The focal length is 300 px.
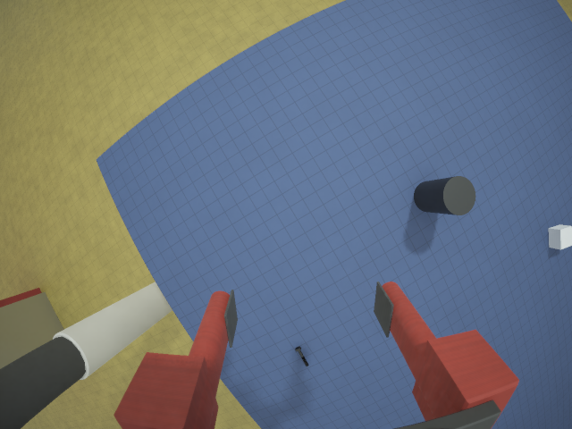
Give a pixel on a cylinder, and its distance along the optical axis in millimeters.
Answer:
[445,196], 243 millimeters

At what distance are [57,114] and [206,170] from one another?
139.8cm

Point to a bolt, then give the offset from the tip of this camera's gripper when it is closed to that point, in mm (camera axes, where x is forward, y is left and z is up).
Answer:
(301, 355), offset (197, -9, -131)

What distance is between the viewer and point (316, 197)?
0.334 meters

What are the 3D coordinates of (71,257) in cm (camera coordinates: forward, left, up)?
(115.0, 103.3, -20.8)

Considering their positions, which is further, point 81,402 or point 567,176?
point 81,402

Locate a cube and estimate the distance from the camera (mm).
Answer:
[560,237], 281 mm

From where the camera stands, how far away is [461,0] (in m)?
0.302

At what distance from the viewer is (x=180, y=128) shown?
344 mm

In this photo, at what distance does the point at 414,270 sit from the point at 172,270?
11.82 inches

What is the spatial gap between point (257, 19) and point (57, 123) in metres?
1.096

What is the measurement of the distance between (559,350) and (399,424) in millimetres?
312

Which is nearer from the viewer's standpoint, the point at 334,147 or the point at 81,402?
the point at 334,147

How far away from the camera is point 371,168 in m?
0.327

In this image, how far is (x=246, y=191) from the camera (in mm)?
340

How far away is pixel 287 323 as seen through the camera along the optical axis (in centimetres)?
34.4

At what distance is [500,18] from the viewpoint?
0.297 metres

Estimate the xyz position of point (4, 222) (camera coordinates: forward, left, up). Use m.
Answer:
(1.196, 1.688, -0.051)

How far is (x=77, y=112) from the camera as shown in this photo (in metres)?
1.115
